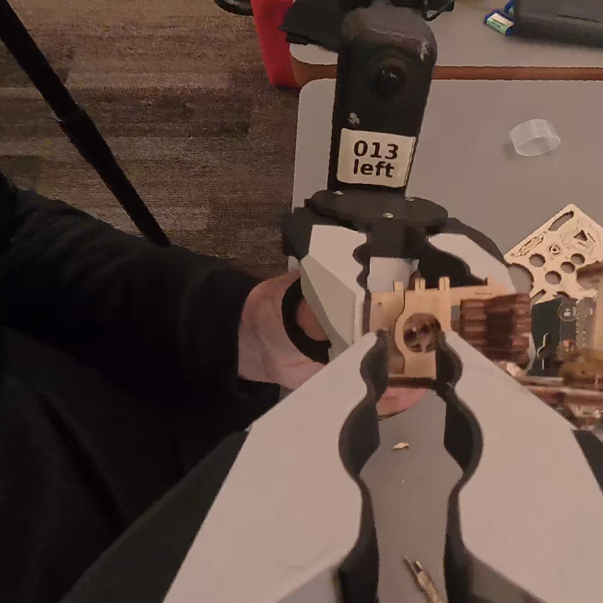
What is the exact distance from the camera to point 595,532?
2.40 inches

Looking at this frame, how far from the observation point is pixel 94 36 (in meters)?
1.825

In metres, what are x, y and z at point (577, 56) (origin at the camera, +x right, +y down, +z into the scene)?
(0.301, -0.256, 0.518)

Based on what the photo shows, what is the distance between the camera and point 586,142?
46.2cm

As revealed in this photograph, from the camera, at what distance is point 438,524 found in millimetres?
308

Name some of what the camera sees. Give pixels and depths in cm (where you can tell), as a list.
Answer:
- punched wooden sheet (569, 250): 39.9 cm
- tape ring (533, 139)
- round hub (416, 326): 15.5 cm

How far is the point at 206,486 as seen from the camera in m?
0.083

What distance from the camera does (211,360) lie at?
0.333 metres

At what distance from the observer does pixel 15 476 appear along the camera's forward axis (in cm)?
25.3

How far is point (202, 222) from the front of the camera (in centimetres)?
138.9
